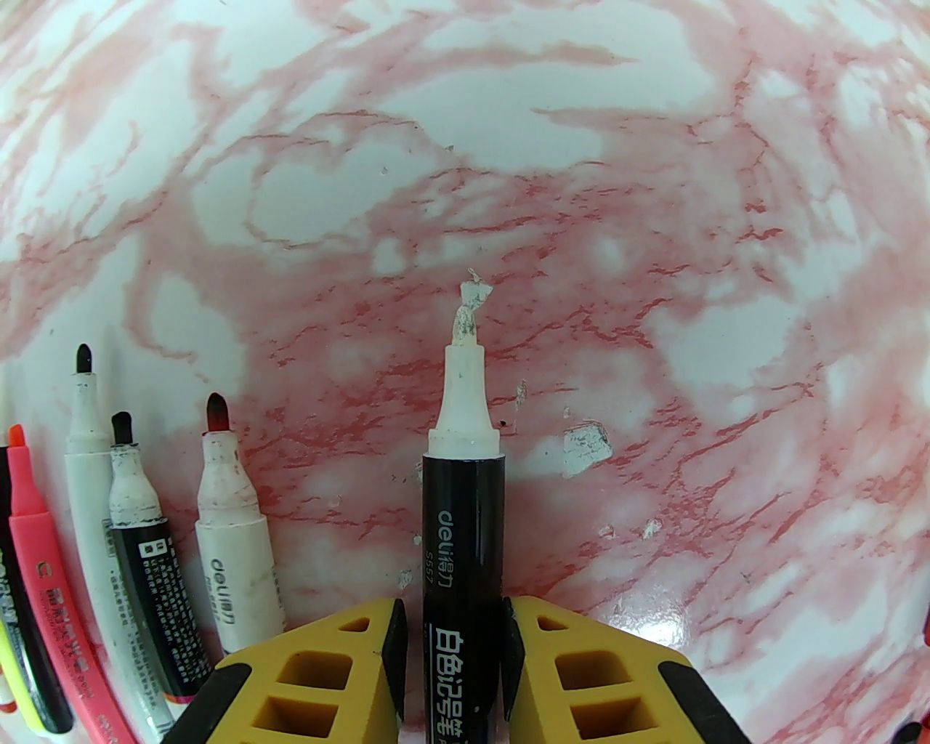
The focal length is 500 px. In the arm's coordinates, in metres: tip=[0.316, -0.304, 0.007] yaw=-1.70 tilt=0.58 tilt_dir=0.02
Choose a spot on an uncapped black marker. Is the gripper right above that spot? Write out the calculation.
Uncapped black marker: at (465, 538)
Going straight down, the gripper lands at: (425, 600)
Gap right in the picture: about 0.008 m
Gap up in the picture: about 0.016 m
Picture right, in the arm's axes = (cos(yaw), sin(yaw)) = (cos(-1.70), sin(-1.70)) = (-0.129, -0.992)
Picture up, in the arm's axes = (-sin(yaw), cos(yaw)) = (0.992, -0.129)
Move = gap right * picture right + gap up * picture up = 0.008 * (-0.129, -0.992) + 0.016 * (0.992, -0.129) = (0.015, -0.010) m
Goal = tip + move = (0.316, -0.304) + (0.015, -0.010) = (0.331, -0.314) m
Distance to move = sqrt(0.015^2 + (-0.010)^2) = 0.018 m
Lined up (within 0.02 m)? 0.018 < 0.02, so yes
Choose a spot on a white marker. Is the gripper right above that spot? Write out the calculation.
White marker: at (87, 452)
Going straight down, the gripper lands at: (425, 600)
Gap right in the picture: about -0.080 m
Gap up in the picture: about 0.027 m
Picture right, in the arm's axes = (cos(yaw), sin(yaw)) = (cos(-1.70), sin(-1.70)) = (-0.129, -0.992)
Picture up, in the arm's axes = (-sin(yaw), cos(yaw)) = (0.992, -0.129)
Move = gap right * picture right + gap up * picture up = -0.080 * (-0.129, -0.992) + 0.027 * (0.992, -0.129) = (0.037, 0.076) m
Goal = tip + move = (0.316, -0.304) + (0.037, 0.076) = (0.353, -0.228) m
Distance to move = sqrt(0.037^2 + 0.076^2) = 0.085 m
Lined up (within 0.02 m)? 0.085 >= 0.02, so no
